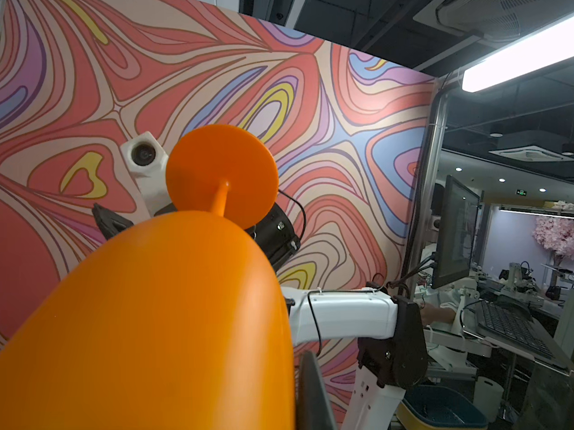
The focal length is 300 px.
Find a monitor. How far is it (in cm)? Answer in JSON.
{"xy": [453, 256], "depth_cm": 71.0}
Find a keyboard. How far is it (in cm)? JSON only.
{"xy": [498, 319], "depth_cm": 72.2}
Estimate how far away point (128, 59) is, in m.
0.656
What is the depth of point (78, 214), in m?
0.656
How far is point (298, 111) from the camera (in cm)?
72.8
